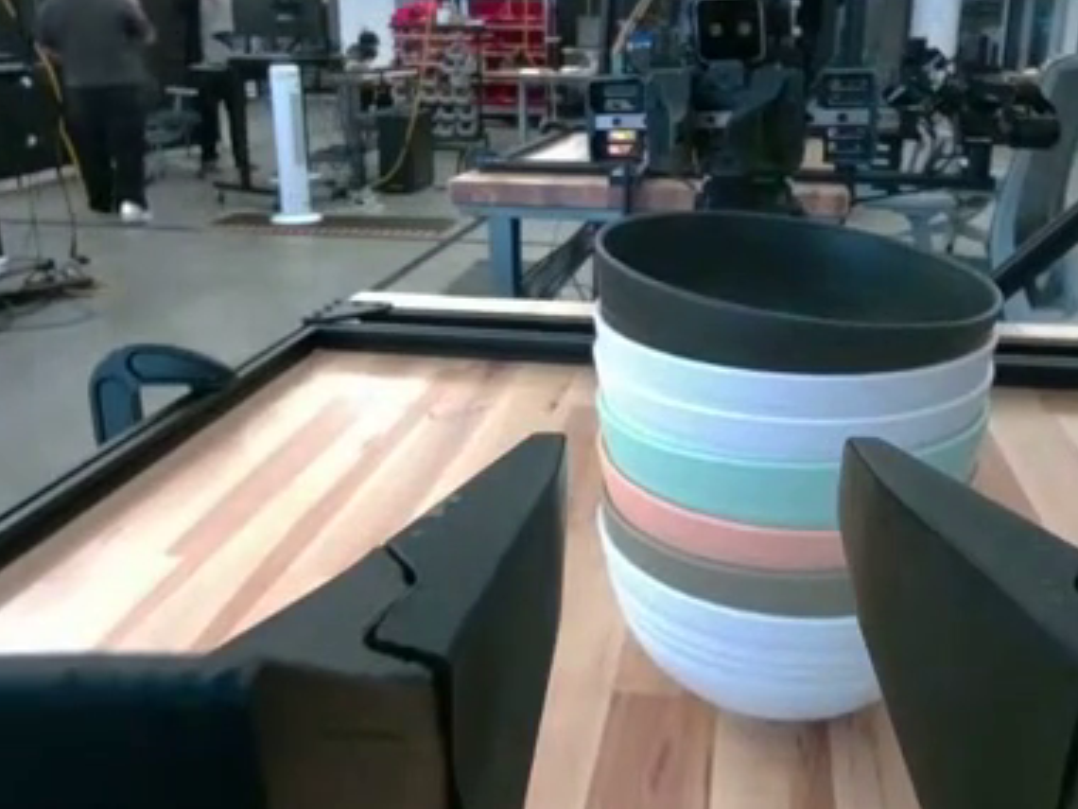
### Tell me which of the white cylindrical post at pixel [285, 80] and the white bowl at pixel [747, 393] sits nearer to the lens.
the white bowl

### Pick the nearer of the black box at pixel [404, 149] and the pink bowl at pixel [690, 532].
It looks like the pink bowl is nearer.

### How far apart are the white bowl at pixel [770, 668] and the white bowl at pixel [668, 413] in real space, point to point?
That's roughly 10.1 centimeters.

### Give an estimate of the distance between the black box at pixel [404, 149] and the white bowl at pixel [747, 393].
I get 544.1 centimeters.

